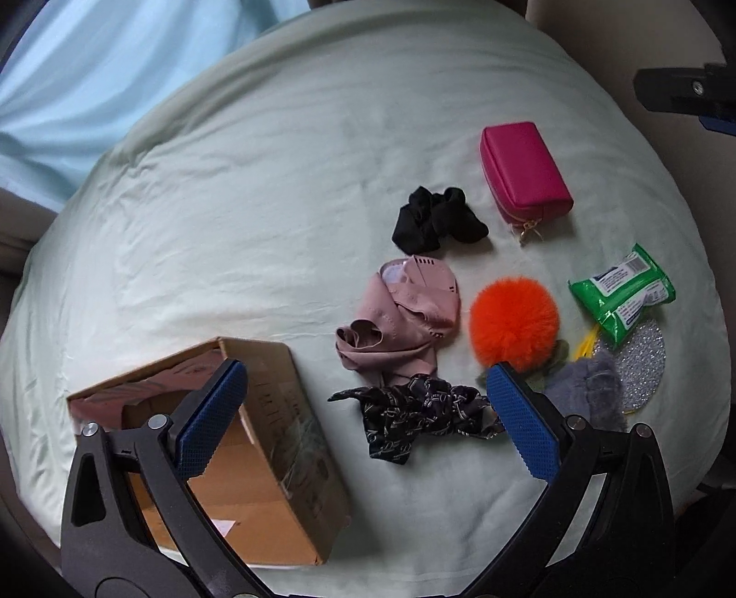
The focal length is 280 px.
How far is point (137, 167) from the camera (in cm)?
34.9
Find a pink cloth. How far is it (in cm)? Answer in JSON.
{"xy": [410, 306], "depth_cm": 20.5}
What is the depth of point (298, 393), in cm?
21.5
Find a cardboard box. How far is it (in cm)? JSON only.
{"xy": [292, 515], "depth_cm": 11.8}
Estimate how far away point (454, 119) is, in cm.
26.5
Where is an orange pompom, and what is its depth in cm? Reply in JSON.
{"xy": [514, 318], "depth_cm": 16.6}
